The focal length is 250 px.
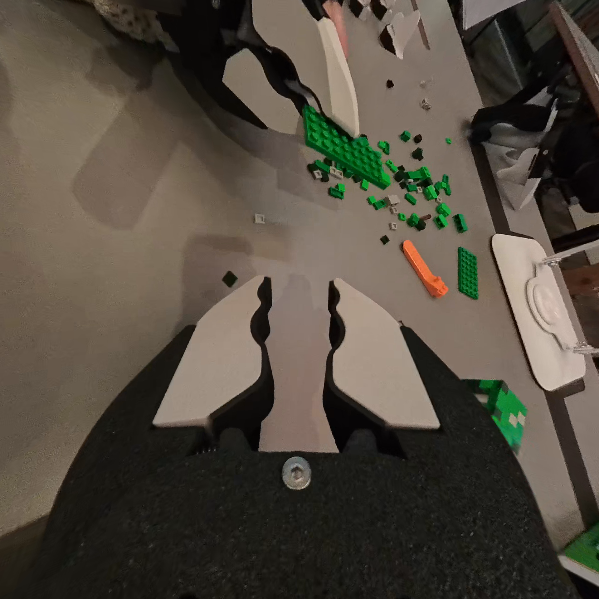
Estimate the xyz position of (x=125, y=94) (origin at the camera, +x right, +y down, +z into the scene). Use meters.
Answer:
(-0.128, -0.151, 0.185)

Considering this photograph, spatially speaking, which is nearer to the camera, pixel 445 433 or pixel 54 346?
pixel 445 433

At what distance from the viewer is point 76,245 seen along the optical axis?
0.149 meters

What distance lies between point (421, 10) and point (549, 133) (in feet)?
1.474

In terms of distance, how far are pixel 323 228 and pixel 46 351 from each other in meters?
0.210

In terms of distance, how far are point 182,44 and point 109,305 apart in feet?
0.562

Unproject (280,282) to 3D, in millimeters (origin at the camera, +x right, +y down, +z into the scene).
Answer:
(-15, -14, 203)

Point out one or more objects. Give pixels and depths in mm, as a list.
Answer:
- green plate [343, 149]: 152 mm

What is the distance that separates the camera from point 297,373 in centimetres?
19.0

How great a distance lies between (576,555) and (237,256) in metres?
0.445

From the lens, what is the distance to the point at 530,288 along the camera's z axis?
0.368 m

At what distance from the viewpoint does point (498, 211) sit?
16.06 inches

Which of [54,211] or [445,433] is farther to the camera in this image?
[54,211]

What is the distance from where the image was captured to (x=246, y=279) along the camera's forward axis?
19.2cm

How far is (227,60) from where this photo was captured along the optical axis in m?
0.157

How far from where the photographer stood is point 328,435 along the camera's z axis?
188 millimetres

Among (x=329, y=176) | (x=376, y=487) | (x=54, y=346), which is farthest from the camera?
(x=329, y=176)

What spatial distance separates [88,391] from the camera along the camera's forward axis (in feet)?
0.444
